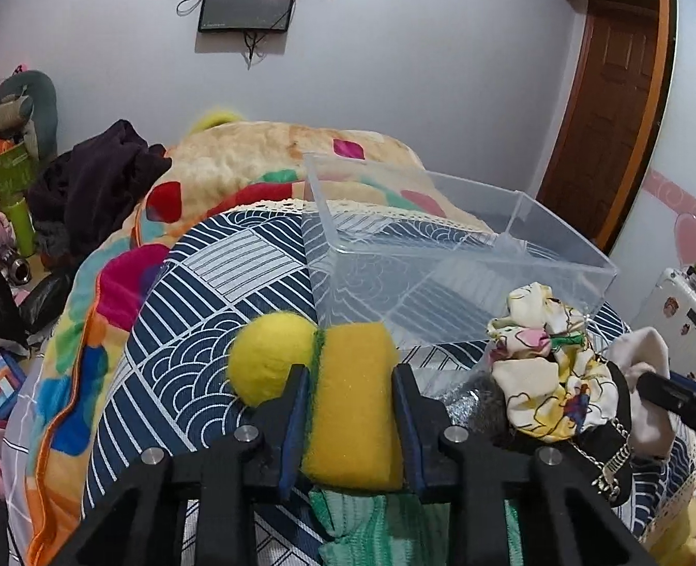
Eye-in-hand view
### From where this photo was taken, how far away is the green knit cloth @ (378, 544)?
80 mm

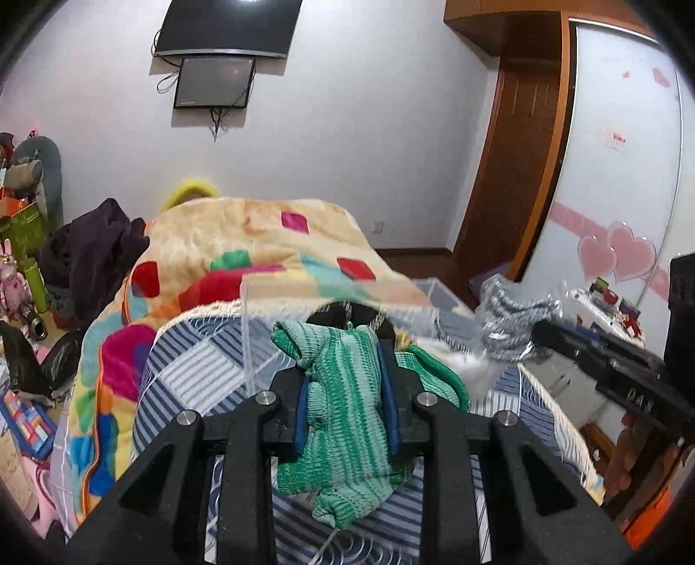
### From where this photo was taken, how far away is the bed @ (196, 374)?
226 mm

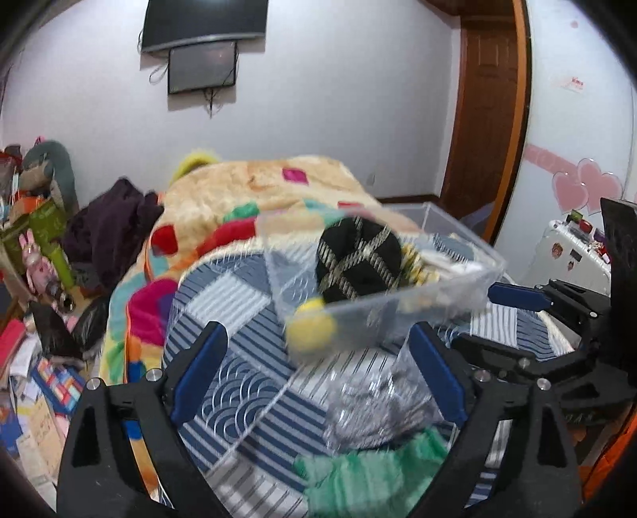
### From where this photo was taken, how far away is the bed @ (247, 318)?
237 mm

